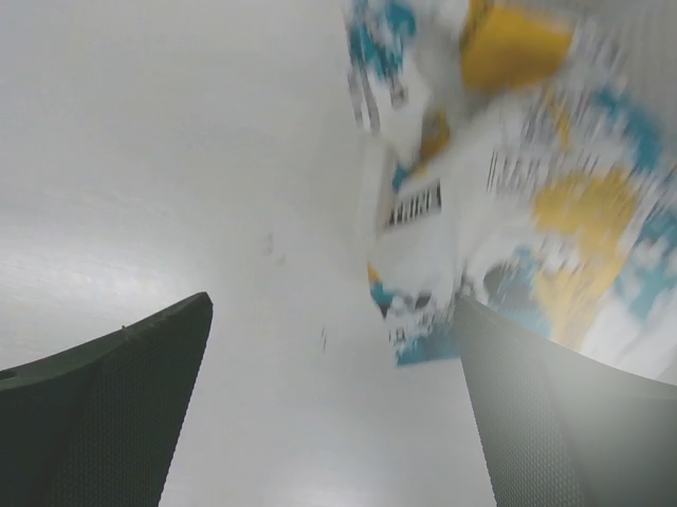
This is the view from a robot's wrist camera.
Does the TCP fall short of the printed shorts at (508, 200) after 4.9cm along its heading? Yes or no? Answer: Yes
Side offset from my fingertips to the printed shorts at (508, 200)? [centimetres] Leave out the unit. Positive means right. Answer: +9.9
